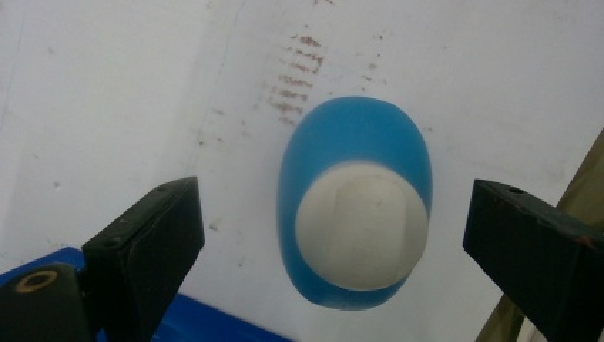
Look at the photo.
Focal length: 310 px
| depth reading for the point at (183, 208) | 8.6 cm. |
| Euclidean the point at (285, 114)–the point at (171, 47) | 10.9 cm. |
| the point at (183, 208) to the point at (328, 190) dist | 4.2 cm. |
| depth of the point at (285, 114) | 25.3 cm. |
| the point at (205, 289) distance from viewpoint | 28.4 cm. |
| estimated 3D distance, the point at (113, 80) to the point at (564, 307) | 31.1 cm. |
